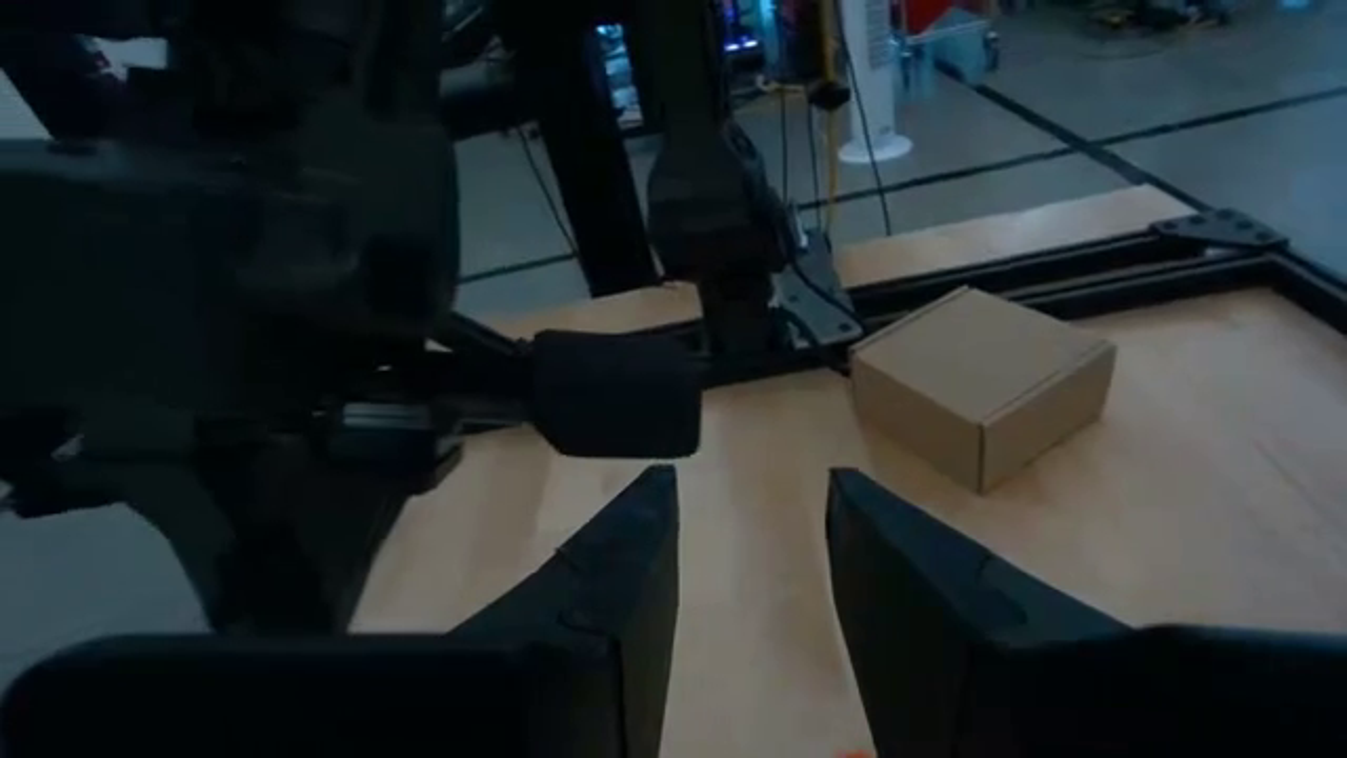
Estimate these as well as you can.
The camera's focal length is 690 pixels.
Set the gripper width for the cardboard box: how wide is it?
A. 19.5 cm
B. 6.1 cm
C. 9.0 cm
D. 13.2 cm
D
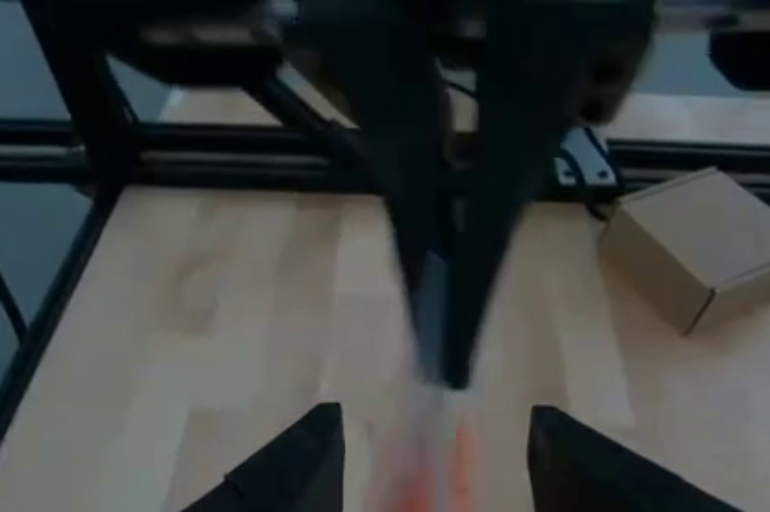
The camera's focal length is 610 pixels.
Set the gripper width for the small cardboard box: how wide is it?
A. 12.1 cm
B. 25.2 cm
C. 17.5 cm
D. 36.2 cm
A
